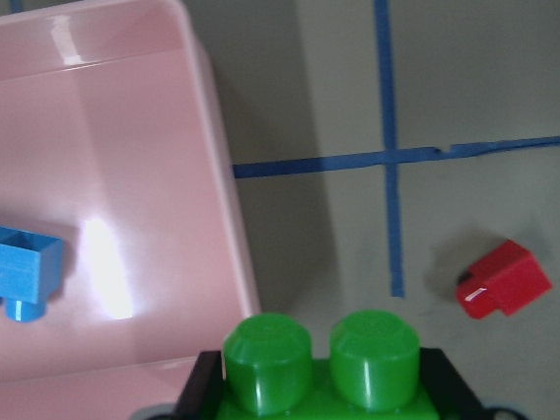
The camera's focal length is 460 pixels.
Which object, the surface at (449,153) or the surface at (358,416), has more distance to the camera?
The surface at (449,153).

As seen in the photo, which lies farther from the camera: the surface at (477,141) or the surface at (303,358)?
The surface at (477,141).

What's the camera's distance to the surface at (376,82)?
31.1 cm.

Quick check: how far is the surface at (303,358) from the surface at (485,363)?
28.3 cm.

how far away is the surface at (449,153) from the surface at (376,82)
7.2 cm.

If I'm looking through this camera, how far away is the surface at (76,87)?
31.4 cm.

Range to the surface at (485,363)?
35.2 cm.

